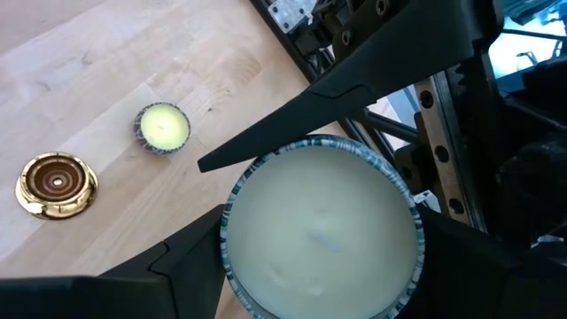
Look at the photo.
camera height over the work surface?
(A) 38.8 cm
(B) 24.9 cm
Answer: A
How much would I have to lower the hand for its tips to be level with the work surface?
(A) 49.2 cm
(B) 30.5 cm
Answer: B
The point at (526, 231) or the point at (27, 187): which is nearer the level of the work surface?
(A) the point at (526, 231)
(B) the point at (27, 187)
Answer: B
